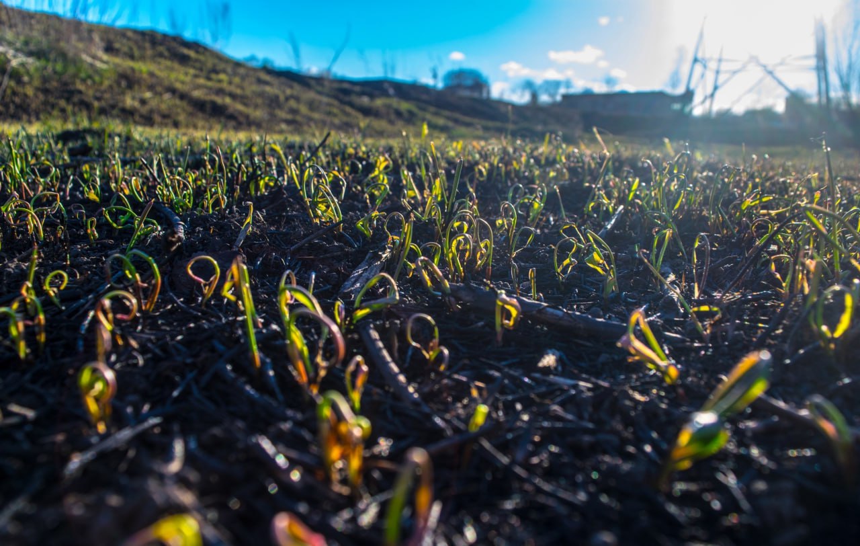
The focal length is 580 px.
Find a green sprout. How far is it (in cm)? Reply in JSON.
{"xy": [716, 413], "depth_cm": 14.3}
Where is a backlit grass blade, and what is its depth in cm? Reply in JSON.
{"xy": [740, 385], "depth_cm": 14.8}
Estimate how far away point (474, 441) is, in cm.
17.3
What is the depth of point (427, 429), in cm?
18.2
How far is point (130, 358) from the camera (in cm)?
20.3
